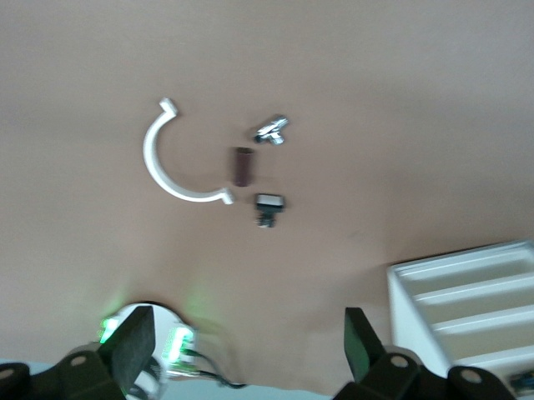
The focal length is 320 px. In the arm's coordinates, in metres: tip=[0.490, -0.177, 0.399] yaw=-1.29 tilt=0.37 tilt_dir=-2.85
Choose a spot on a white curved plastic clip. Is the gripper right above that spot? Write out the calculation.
White curved plastic clip: at (169, 112)
Spot straight below the gripper: (260, 135)
Gap right in the picture ~ -0.137 m
Gap up in the picture ~ 0.040 m
Picture right, in the arm's axes = (cos(yaw), sin(yaw)) = (cos(-1.29), sin(-1.29)) = (0.277, -0.961)
Picture up, in the arm's axes = (-sin(yaw), cos(yaw)) = (0.961, 0.277)
Move = gap right * picture right + gap up * picture up = -0.137 * (0.277, -0.961) + 0.040 * (0.961, 0.277) = (0.000, 0.143) m
New position = tip + move = (0.490, -0.177) + (0.000, 0.143) = (0.490, -0.034) m
Length of the move = sqrt(0.000**2 + 0.143**2) = 0.143 m
Lined up (within 0.02 m)? 0.143 >= 0.02, so no
